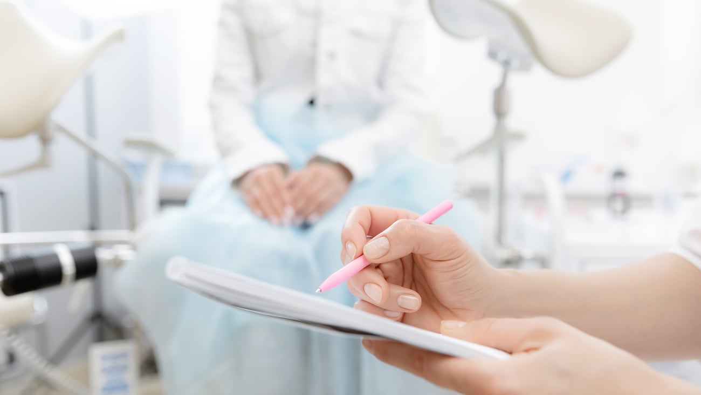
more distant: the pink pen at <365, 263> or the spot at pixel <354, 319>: The pink pen at <365, 263>.
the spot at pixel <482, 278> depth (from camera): 19.0 in.
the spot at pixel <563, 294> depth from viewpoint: 20.8 in.
